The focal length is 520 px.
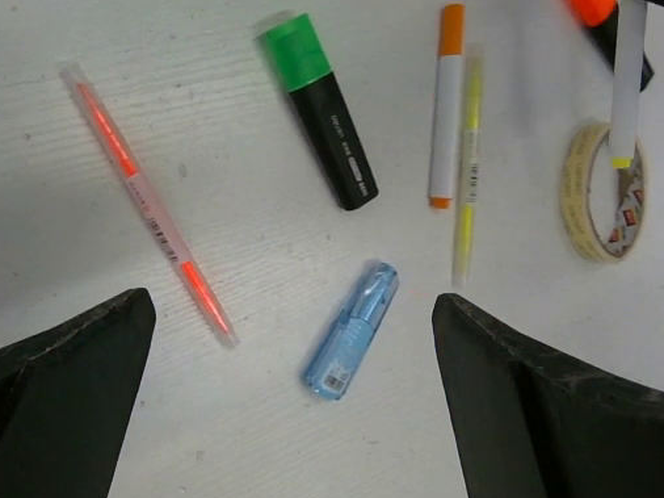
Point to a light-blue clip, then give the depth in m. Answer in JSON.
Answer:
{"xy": [349, 348], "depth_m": 0.297}

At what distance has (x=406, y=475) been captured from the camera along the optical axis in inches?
13.62

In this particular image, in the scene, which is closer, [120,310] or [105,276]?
[120,310]

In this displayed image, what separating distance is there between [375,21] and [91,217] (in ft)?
0.620

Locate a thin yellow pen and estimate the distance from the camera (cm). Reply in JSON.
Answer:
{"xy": [467, 175], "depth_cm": 33.2}

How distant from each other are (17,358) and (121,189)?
0.163 m

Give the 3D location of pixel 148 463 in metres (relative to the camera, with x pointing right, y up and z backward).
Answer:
(-0.095, -0.111, -0.262)

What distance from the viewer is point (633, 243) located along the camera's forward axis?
405 mm

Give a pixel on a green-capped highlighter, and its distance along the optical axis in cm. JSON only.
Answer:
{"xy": [322, 109], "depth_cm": 26.9}

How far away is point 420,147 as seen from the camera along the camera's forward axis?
0.320 m

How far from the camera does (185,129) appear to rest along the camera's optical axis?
251mm

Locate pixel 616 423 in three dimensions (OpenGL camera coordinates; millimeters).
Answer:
(34, -21, -63)

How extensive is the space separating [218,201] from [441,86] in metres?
0.157

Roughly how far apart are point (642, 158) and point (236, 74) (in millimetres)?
316

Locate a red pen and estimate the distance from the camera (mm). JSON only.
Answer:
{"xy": [146, 204], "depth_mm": 241}

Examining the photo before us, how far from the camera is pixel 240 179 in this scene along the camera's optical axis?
26.8 centimetres

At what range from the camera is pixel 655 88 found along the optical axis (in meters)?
0.422

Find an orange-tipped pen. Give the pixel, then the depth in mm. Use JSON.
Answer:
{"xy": [446, 103], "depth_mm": 319}

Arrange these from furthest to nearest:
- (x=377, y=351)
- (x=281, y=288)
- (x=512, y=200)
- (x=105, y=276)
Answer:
(x=512, y=200), (x=377, y=351), (x=281, y=288), (x=105, y=276)

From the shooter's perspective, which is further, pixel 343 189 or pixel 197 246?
pixel 343 189

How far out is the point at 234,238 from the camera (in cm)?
26.9

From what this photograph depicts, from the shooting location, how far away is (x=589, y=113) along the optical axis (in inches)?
15.33
